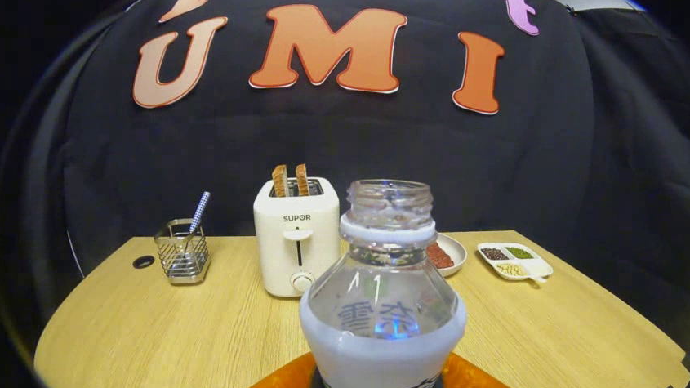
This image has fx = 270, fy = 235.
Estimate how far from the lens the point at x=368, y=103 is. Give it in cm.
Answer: 60.8cm.
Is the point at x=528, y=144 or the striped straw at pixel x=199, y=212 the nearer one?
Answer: The striped straw at pixel x=199, y=212.
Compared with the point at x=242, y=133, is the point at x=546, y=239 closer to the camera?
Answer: No.
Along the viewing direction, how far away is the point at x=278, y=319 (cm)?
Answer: 32.1cm.
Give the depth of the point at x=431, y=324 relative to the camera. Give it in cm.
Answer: 7.2cm.
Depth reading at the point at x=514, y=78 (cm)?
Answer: 64.2cm.
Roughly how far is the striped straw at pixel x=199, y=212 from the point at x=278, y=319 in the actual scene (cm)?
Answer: 26.8cm.
